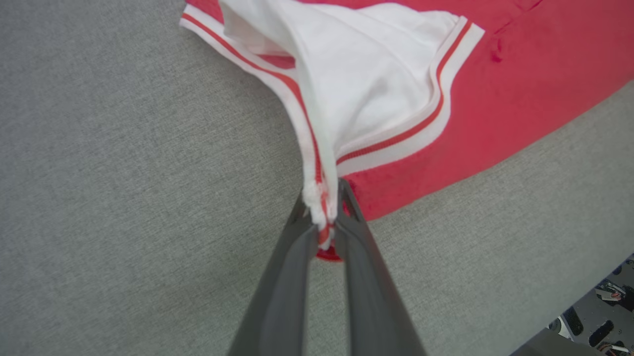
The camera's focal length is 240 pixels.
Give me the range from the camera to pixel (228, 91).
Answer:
14.3 centimetres.
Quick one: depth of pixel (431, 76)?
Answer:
13.5 centimetres.
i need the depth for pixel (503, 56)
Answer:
15.3 centimetres.
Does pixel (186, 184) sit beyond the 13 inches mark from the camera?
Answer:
No.
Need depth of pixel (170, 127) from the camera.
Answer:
13.9 centimetres.
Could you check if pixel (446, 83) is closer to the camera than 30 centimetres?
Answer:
Yes.
